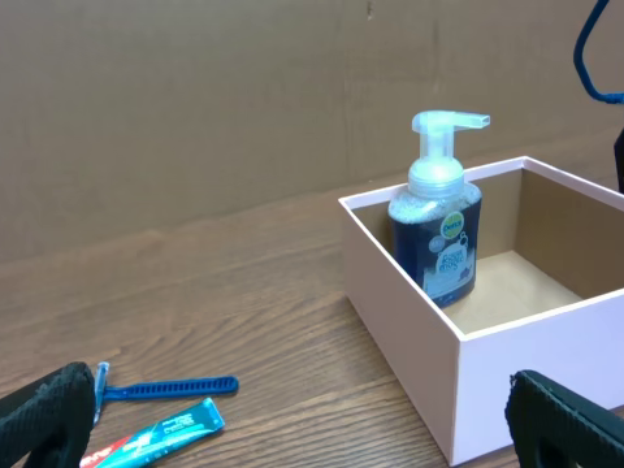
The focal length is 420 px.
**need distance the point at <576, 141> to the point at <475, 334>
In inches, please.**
25.5 in

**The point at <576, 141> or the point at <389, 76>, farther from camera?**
The point at <576, 141>

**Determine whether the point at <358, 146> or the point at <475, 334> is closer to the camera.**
The point at <475, 334>

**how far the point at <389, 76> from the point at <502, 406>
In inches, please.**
19.1 in

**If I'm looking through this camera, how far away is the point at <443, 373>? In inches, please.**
8.9 in

